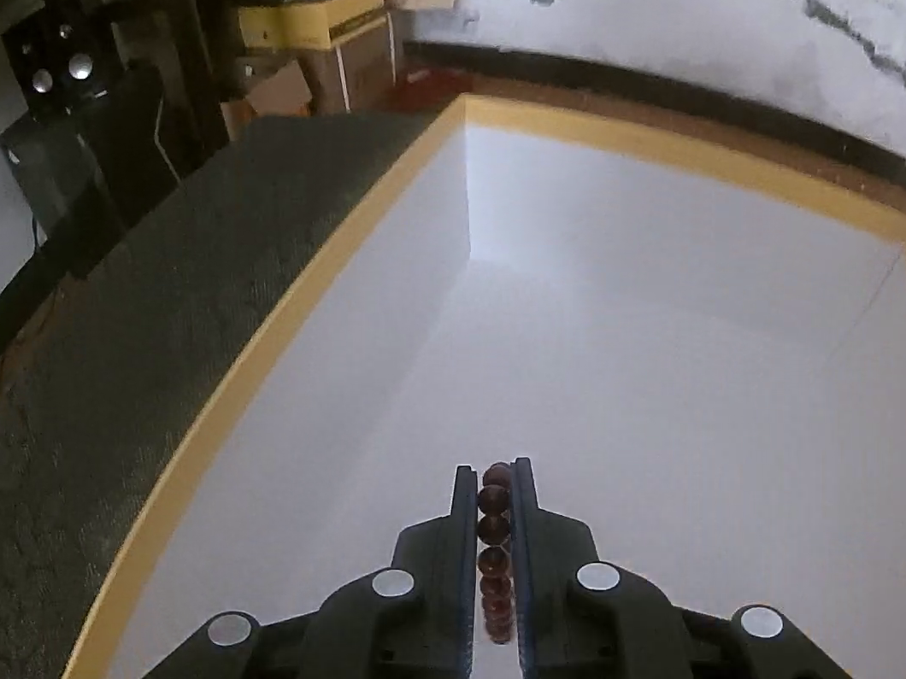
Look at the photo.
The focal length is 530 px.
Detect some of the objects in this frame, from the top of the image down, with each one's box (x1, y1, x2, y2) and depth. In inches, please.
1. yellow box: [236, 6, 290, 50]; 38.7 in
2. brown cardboard box: [297, 15, 402, 114]; 45.3 in
3. brown cardboard box: [244, 59, 313, 116]; 37.5 in

